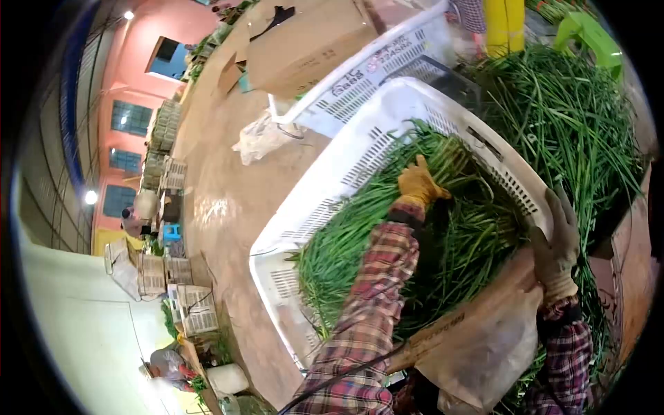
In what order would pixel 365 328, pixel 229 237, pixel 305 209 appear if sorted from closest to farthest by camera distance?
pixel 365 328, pixel 305 209, pixel 229 237

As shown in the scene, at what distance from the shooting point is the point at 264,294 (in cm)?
55.3

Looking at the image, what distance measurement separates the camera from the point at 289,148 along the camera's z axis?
3.438ft

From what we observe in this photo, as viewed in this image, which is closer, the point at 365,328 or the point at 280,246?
the point at 365,328

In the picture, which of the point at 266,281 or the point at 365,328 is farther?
the point at 266,281

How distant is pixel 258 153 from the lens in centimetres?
112.5

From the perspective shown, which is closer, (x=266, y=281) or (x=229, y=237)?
(x=266, y=281)

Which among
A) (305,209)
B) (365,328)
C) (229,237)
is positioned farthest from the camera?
(229,237)

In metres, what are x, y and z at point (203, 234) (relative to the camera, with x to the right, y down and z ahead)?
(-1.264, 0.228, 1.632)

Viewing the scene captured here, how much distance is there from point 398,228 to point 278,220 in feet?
1.141

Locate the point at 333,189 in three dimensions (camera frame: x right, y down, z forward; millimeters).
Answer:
(-23, -54, 575)

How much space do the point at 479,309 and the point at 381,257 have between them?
7.39 inches

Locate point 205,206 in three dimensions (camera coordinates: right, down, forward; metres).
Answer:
(-1.240, -0.030, 1.647)

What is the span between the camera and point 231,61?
170.6 cm

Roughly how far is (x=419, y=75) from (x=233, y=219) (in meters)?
1.356

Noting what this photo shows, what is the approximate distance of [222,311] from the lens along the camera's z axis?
133.7 cm

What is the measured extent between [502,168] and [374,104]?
0.292 m

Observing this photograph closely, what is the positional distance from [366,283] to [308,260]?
1.269ft

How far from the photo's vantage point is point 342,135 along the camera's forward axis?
17.93 inches

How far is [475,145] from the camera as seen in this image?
0.346 metres

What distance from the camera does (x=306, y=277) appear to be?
62.4 cm

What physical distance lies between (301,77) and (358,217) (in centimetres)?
43.1

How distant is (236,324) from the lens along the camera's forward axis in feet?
4.022
